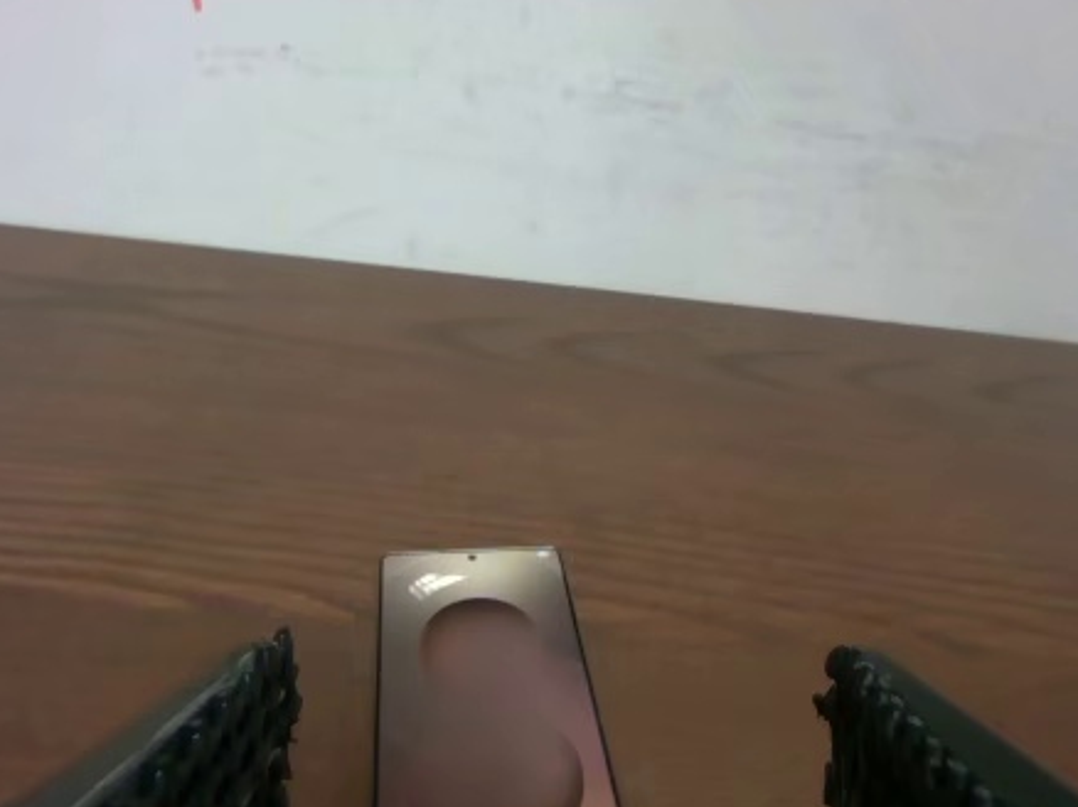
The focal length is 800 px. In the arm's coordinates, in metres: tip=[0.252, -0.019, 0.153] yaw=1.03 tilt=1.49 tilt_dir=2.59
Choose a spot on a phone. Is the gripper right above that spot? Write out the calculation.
Phone: at (491, 699)
Spot straight below the gripper: below the picture
Error right in the picture: about -0.008 m
Error up in the picture: about 0.124 m
Picture right, in the arm's axes = (cos(yaw), sin(yaw)) = (cos(1.03), sin(1.03)) = (0.515, 0.857)
Picture up, in the arm's axes = (-sin(yaw), cos(yaw)) = (-0.857, 0.515)
Move = error right * picture right + error up * picture up = -0.008 * (0.515, 0.857) + 0.124 * (-0.857, 0.515) = (-0.110, 0.057) m
Target = tip + move = (0.252, -0.019) + (-0.110, 0.057) = (0.142, 0.038) m
Distance to move = sqrt((-0.110)^2 + 0.057^2) = 0.124 m
Lined up (within 0.02 m)? 0.124 >= 0.02, so no
